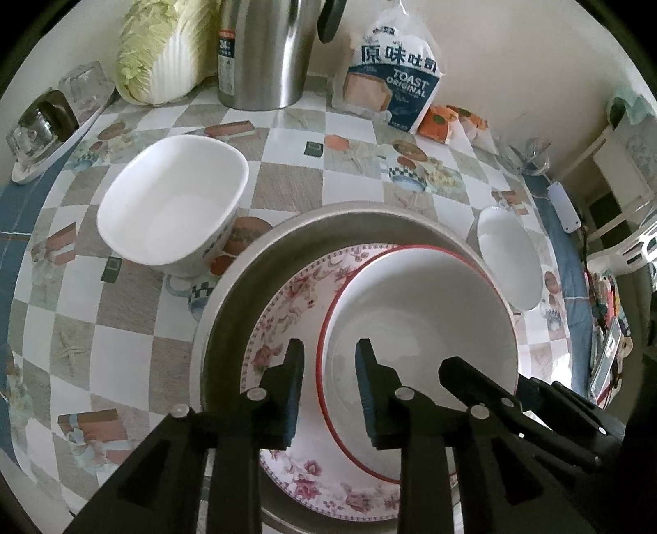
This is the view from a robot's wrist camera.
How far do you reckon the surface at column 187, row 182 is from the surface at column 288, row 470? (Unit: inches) 9.4 in
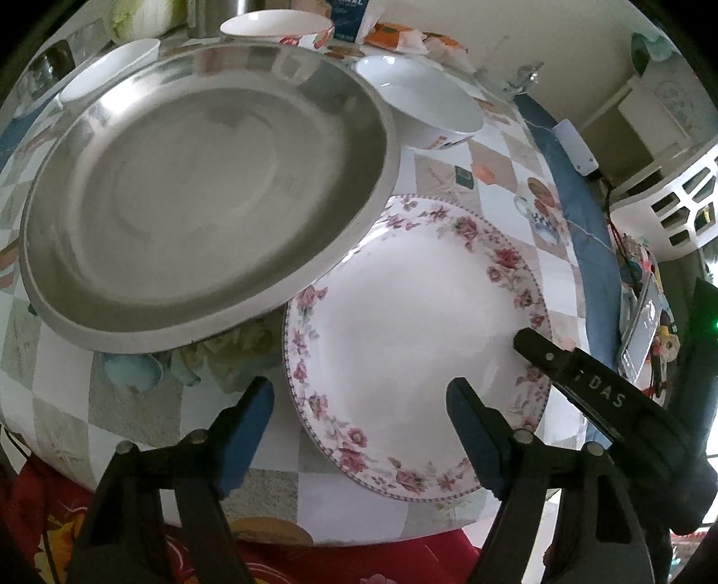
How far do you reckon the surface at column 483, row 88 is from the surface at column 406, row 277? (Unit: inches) 16.4 in
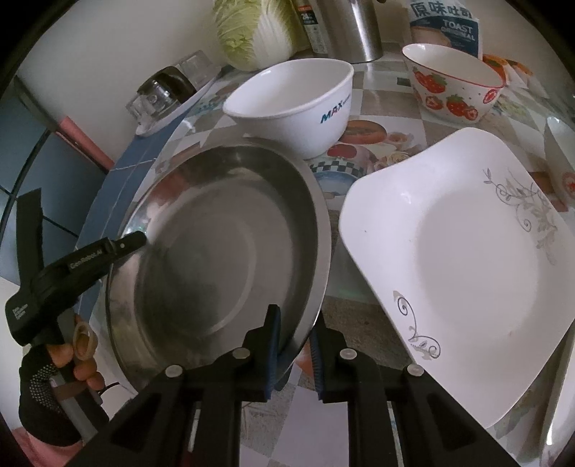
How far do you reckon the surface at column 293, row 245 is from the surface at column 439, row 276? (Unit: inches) 3.9 in
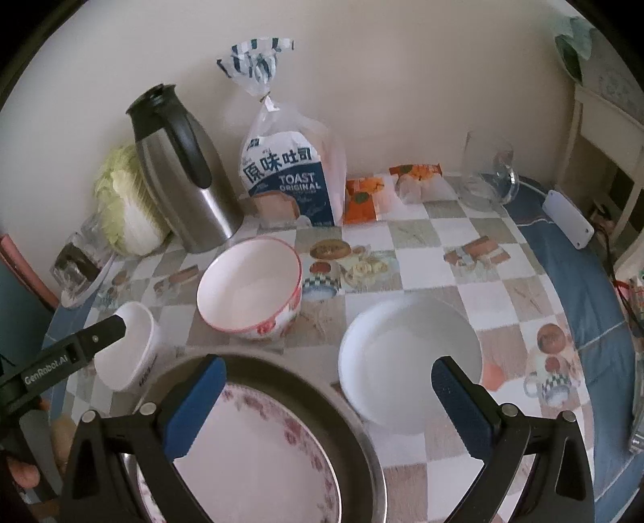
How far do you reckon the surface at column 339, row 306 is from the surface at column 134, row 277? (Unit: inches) 15.4 in
